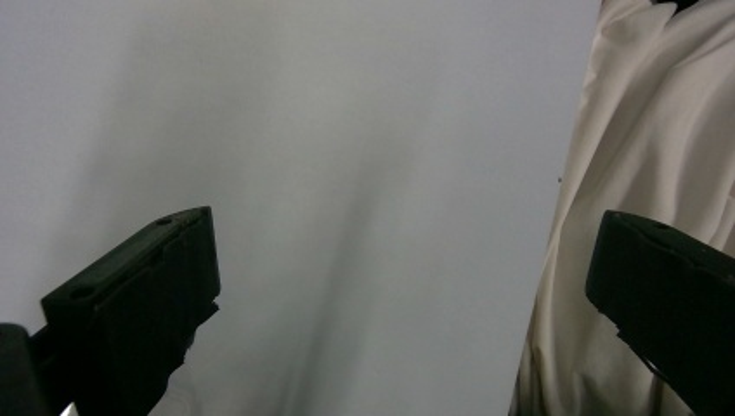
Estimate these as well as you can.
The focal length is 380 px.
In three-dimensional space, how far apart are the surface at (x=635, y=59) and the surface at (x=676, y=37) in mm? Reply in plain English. The distance is about 27mm.
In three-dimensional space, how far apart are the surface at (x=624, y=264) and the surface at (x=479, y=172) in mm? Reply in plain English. The distance is about 126mm.
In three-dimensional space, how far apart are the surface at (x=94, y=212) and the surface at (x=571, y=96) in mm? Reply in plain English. The distance is about 251mm.
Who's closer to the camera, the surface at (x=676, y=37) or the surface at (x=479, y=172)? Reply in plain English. The surface at (x=479, y=172) sits closer.
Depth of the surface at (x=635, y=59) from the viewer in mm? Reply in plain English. 234mm, roughly.
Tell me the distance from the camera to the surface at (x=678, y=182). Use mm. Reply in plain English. It's roughly 199mm from the lens.
